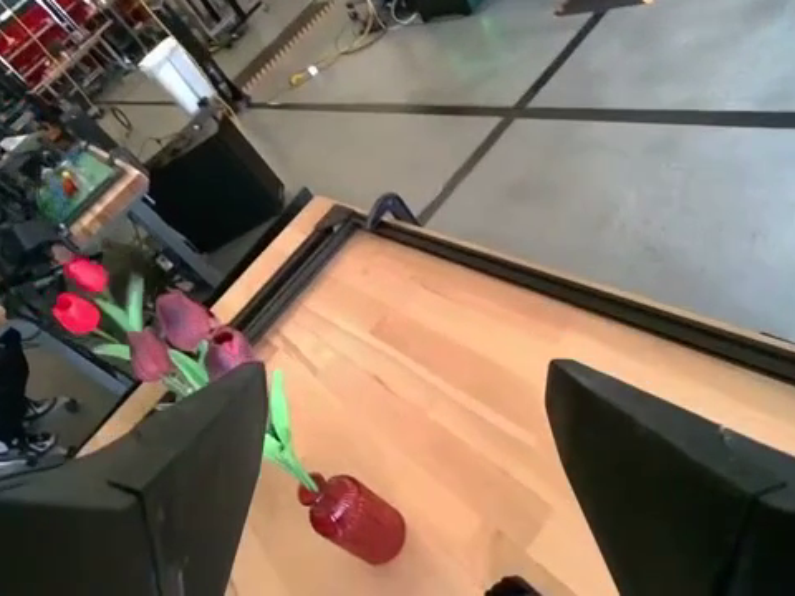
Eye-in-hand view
On a mirror-reversed display of this view, which side of the pink-purple tulip seen at [186, 322] would the vase seen at [356, 520] show up on, right or left? Answer in JSON.
Answer: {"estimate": "left"}
To give the vase seen at [356, 520] more sideways clearance from the pink-purple tulip seen at [186, 322], which way should the vase seen at [356, 520] be slid in the image, left or right? Answer in JSON.
Answer: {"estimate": "right"}
